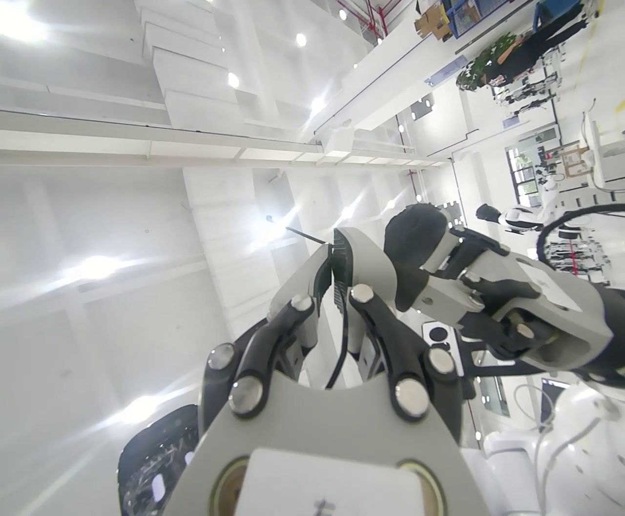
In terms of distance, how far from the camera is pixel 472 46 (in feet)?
13.825

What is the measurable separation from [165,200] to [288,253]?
335.3cm

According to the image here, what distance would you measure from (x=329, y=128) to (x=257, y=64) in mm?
2741

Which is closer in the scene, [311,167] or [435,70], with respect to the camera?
[435,70]

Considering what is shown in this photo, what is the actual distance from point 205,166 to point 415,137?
8.506 meters

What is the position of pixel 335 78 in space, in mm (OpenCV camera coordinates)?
(145, -5791, 7743)

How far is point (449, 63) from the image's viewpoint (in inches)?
178.85

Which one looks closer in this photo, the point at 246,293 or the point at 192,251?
the point at 192,251

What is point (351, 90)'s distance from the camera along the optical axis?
6.012m

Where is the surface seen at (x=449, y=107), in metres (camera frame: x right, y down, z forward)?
(4.626, -5.218, 8.461)

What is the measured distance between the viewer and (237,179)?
6049 millimetres

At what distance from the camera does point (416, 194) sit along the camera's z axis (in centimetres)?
1006.0

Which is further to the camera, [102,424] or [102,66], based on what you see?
[102,66]

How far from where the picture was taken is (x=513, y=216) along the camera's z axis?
2.209m

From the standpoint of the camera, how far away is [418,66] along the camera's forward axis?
4.771m

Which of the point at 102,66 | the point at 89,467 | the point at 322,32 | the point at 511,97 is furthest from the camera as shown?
the point at 322,32

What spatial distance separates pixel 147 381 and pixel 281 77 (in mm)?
8721

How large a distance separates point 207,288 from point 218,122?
425.9 cm

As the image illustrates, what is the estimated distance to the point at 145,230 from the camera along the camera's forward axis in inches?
192.82

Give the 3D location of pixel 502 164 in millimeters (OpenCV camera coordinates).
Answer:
(6216, -2777, 7903)

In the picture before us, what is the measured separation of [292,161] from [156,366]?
20.239 ft

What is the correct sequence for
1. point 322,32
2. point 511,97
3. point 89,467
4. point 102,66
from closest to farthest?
point 89,467 < point 102,66 < point 511,97 < point 322,32

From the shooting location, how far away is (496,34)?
4027mm
